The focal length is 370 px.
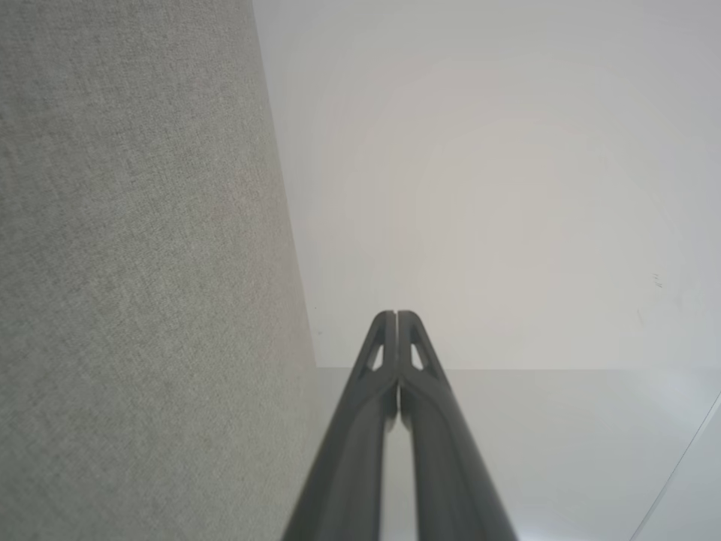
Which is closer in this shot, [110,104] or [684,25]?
[110,104]

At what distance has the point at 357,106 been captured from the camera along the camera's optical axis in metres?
0.561

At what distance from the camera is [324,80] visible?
1.800 feet

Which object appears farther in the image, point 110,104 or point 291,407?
point 291,407

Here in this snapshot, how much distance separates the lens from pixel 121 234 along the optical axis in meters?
0.185

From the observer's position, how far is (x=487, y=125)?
1.749 feet

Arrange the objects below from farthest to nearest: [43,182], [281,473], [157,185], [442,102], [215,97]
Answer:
1. [442,102]
2. [281,473]
3. [215,97]
4. [157,185]
5. [43,182]

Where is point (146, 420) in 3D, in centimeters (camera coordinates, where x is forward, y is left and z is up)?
(20.3, 11.0, -7.7)

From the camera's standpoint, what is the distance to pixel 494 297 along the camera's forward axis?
68.0 cm

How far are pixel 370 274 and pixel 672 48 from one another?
0.568 metres

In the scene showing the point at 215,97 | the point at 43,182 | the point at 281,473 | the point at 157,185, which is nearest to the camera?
the point at 43,182

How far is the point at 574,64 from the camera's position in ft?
1.502

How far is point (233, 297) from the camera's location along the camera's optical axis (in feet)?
0.950

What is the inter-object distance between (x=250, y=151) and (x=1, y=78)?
202 mm

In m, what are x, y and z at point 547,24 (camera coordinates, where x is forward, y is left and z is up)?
(0.446, -0.244, 0.325)

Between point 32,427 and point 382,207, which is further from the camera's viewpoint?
point 382,207

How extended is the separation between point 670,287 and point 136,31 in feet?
2.495

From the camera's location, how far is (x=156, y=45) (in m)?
0.203

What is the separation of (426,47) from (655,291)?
0.550 m

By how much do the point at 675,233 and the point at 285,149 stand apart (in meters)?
0.639

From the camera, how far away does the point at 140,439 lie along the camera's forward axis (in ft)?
0.656

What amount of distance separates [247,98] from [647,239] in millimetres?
606

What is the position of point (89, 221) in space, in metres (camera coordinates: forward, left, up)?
(0.168, 0.116, 0.021)
